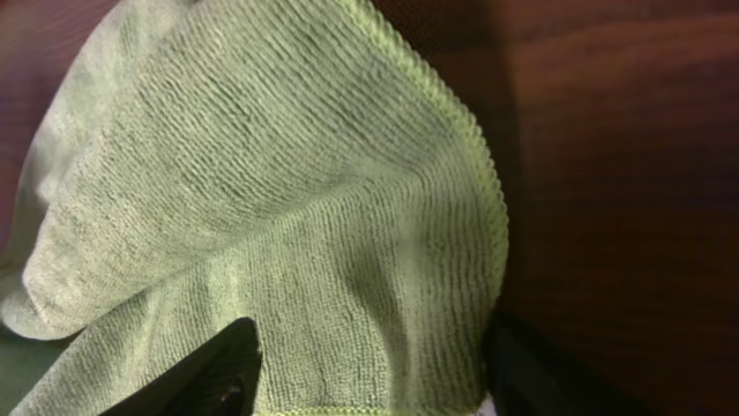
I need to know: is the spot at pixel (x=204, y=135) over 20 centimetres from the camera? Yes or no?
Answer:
No
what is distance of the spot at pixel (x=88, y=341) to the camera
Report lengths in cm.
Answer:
16.1 centimetres or so.
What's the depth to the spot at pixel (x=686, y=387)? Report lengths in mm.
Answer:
That's 76 millimetres.
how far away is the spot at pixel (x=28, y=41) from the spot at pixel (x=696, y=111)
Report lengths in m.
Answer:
Approximately 0.386 metres.
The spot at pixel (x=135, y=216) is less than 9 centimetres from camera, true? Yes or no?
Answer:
No
